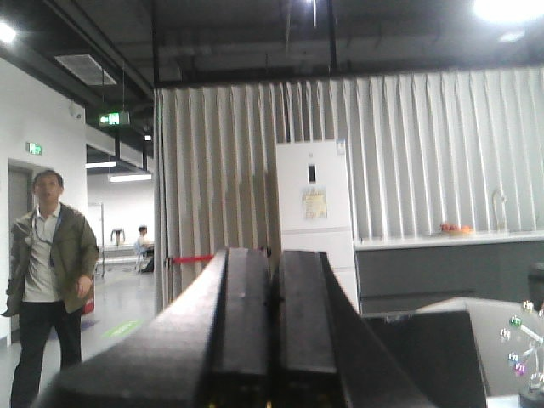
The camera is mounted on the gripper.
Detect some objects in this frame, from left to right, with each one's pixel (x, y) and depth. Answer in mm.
- white refrigerator: [314, 207]; 3529 mm
- black monitor: [438, 350]; 856 mm

